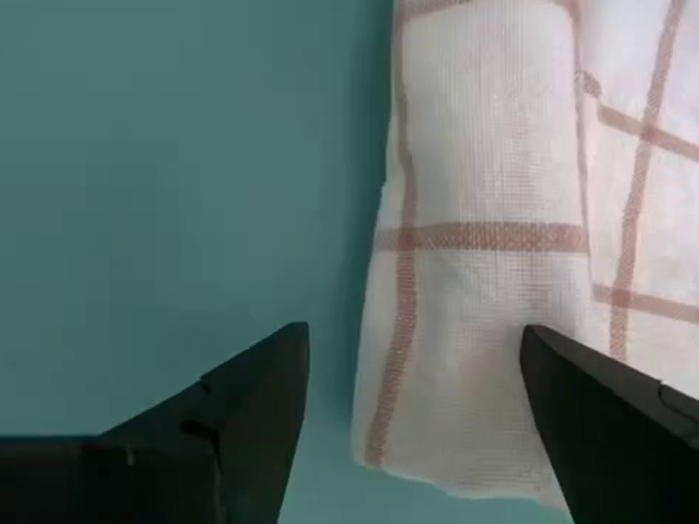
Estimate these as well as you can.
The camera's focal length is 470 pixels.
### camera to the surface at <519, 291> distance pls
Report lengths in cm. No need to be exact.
11

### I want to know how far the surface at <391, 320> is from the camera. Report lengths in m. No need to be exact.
0.13

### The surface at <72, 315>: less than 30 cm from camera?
yes

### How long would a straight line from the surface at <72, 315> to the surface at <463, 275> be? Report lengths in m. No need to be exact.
0.11

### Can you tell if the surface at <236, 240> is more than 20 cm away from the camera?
no

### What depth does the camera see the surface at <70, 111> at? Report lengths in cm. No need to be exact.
14

